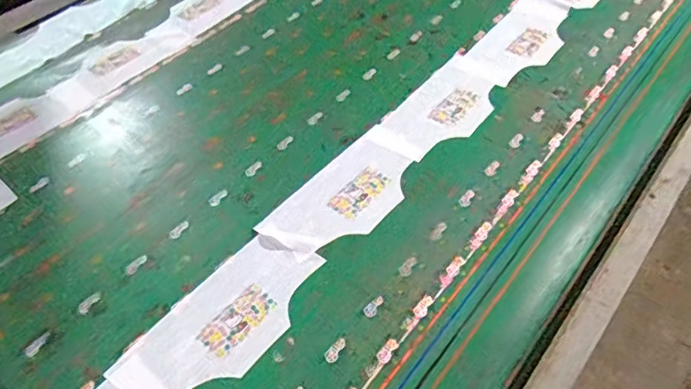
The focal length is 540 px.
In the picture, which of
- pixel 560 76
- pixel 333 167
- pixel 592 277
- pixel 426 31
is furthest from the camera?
pixel 426 31

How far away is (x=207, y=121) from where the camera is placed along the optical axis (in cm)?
92.6

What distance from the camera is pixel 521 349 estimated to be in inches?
25.74

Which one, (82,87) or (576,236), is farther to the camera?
(82,87)

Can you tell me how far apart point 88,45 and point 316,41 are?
46.8cm

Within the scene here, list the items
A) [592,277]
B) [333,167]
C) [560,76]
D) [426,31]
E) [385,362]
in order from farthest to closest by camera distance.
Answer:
[426,31], [560,76], [333,167], [592,277], [385,362]

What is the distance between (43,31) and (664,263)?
1.848 metres

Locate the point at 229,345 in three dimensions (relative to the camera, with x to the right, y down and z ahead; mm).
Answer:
(-144, 187, 666)

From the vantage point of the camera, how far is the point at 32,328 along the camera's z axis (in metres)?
0.701

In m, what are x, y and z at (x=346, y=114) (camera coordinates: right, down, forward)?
(0.002, -0.138, 0.924)

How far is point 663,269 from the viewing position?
1716 mm

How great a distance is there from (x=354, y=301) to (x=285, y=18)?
0.670 m

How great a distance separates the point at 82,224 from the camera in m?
0.807

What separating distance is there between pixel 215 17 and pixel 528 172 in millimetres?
723

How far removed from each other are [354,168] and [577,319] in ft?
1.257

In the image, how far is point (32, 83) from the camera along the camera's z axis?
39.88 inches

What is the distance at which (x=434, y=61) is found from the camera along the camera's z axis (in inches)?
39.60

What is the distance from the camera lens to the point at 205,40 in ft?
3.556

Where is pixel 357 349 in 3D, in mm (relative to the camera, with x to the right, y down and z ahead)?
(14, 191, 660)

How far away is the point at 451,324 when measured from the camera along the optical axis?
0.671 metres

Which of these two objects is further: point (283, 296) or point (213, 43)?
point (213, 43)

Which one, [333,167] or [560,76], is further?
[560,76]

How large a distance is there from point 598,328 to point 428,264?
0.739 ft
